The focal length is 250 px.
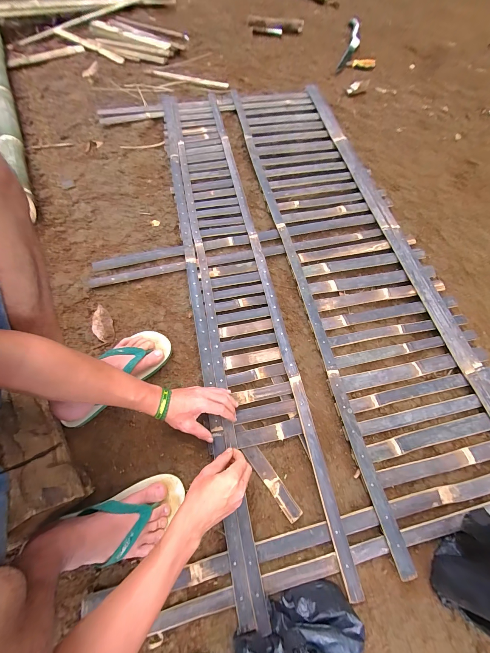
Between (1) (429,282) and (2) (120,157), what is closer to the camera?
(1) (429,282)

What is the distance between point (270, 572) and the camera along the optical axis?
448 millimetres

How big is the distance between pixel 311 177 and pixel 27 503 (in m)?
1.065

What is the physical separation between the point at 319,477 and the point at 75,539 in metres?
0.419

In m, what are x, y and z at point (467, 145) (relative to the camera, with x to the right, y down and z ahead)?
(0.876, -0.714, 0.997)

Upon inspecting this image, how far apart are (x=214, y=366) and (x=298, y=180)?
68.6 cm

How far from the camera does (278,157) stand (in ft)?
2.934

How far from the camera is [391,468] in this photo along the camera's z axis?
51.3 centimetres

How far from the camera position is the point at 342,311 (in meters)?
0.663

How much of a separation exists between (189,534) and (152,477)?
6.30 inches

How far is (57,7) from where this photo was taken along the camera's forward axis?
4.144ft

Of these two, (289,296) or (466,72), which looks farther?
(466,72)

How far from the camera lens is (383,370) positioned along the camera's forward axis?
0.592 m

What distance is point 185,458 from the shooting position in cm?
52.2

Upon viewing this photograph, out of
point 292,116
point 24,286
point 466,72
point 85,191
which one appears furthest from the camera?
point 466,72

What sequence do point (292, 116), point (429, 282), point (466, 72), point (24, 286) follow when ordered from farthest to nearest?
1. point (466, 72)
2. point (292, 116)
3. point (429, 282)
4. point (24, 286)

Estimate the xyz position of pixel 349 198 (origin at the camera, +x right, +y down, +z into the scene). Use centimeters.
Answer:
(33.5, -41.2, 81.4)

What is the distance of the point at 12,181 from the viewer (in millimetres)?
309

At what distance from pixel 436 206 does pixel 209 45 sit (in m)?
1.284

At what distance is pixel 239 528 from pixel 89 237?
823 mm

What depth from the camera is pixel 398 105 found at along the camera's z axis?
1081mm

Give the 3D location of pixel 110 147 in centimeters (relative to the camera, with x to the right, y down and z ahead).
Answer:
(-48.8, -65.1, 92.2)

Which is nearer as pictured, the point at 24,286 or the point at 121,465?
the point at 24,286
